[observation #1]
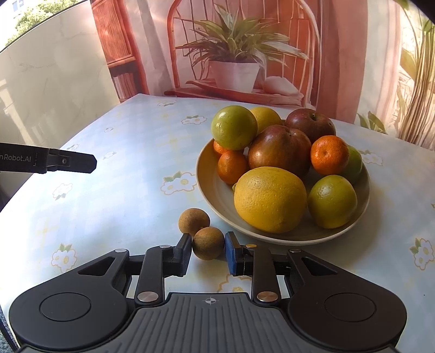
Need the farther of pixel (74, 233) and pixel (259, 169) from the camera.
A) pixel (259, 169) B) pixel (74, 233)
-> B)
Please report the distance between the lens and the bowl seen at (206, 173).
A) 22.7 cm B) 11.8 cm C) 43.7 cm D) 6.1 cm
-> A)
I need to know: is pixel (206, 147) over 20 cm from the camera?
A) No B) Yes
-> B)
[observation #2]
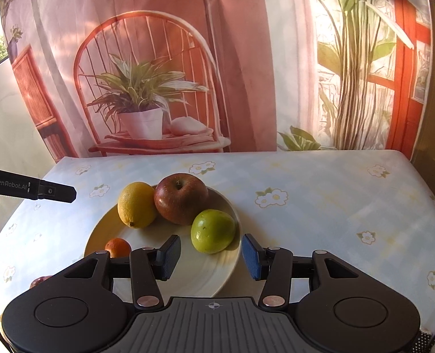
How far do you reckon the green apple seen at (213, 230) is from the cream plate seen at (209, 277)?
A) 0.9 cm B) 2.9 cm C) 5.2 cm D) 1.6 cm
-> C)
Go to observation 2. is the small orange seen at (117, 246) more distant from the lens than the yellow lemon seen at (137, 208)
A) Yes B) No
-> B)
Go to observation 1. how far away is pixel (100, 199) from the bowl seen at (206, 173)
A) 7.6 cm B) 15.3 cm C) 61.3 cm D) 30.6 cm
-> B)
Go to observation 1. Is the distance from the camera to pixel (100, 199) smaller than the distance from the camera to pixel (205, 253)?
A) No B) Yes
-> A)
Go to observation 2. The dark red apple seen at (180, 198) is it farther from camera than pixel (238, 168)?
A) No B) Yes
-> A)
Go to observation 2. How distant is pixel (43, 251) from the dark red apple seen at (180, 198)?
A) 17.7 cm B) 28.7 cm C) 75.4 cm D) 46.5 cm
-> B)
